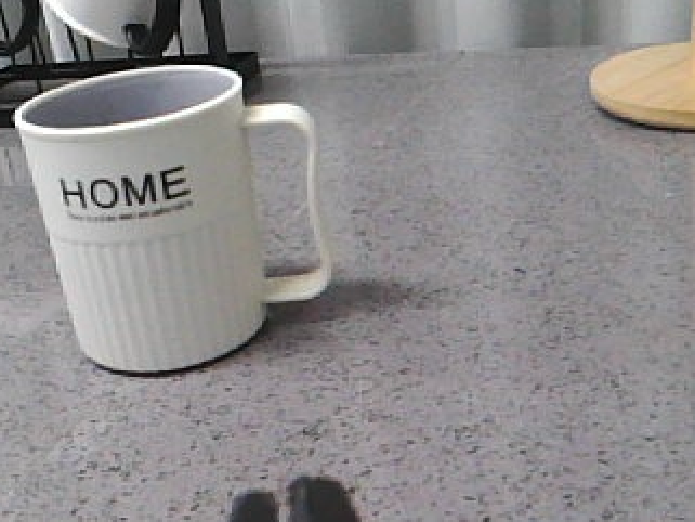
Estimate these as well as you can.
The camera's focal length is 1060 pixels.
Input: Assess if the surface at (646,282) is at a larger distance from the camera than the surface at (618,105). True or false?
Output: False.
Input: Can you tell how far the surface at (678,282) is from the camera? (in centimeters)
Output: About 41.6 cm.
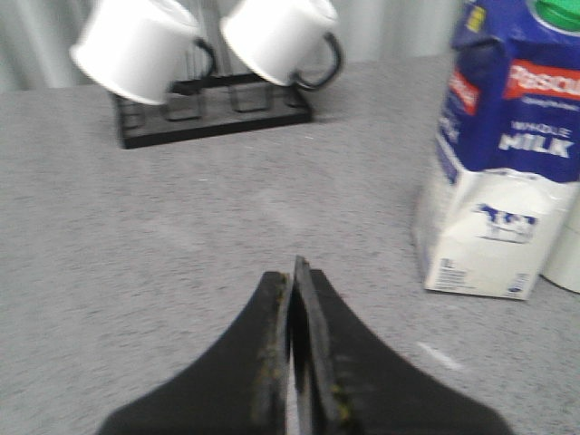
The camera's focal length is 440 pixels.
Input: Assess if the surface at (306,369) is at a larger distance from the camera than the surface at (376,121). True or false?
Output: False.
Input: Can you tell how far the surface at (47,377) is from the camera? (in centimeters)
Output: About 28.4 cm.
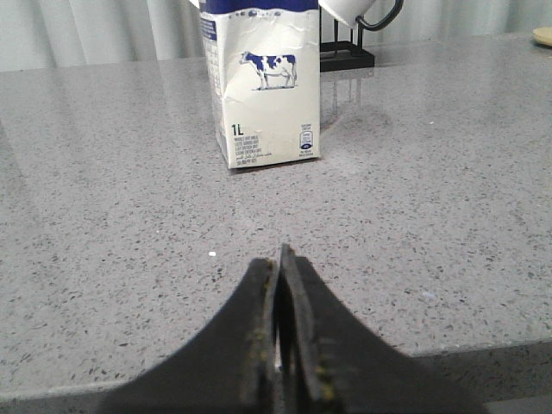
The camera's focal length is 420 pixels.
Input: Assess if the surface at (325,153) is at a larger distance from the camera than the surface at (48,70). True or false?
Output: False.
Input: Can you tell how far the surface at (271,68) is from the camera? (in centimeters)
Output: About 29.0 cm.
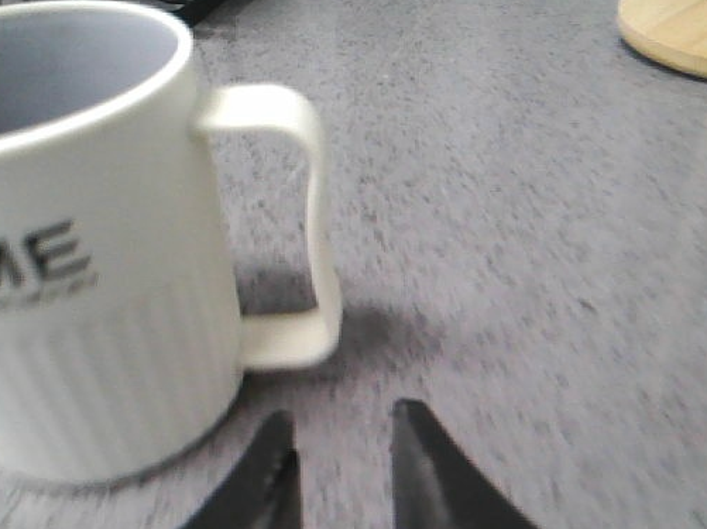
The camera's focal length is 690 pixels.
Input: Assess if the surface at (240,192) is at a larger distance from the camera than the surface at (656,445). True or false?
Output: True.
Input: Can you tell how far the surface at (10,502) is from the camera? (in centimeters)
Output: About 16.9 cm.
